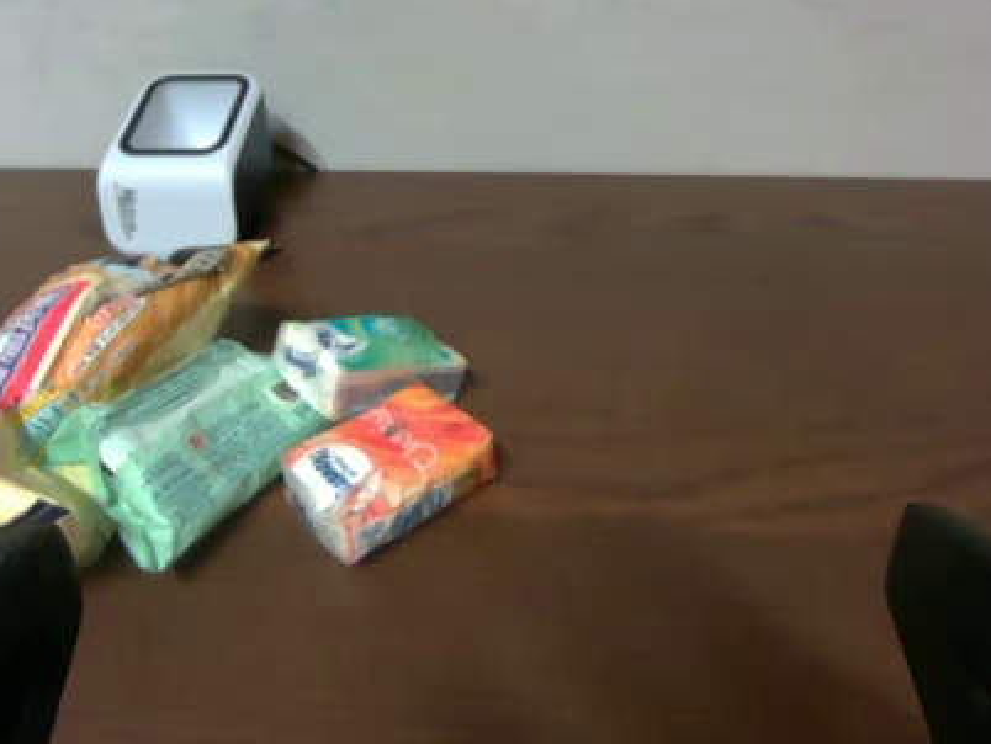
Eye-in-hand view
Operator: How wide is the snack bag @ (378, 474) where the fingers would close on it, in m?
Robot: Best guess: 0.049 m.
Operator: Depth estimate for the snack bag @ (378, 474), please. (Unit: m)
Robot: Close to 0.296 m.
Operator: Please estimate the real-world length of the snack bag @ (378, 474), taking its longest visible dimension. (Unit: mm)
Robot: close to 75 mm
